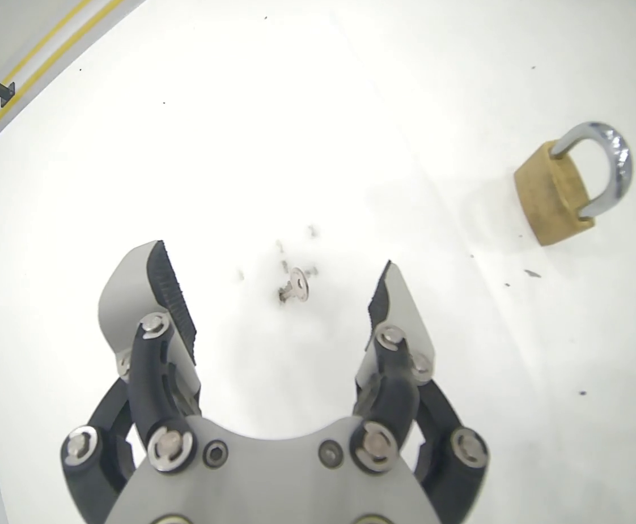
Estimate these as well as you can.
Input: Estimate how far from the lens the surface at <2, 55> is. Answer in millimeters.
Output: Roughly 1164 millimeters
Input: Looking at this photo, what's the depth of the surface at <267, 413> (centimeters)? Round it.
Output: Roughly 16 centimeters
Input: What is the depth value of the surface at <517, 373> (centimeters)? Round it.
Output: Roughly 15 centimeters
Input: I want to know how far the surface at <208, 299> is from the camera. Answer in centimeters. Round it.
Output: Roughly 18 centimeters
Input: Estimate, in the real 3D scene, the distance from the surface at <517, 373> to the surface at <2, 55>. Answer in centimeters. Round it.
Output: Roughly 251 centimeters
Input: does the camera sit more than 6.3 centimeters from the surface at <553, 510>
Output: Yes
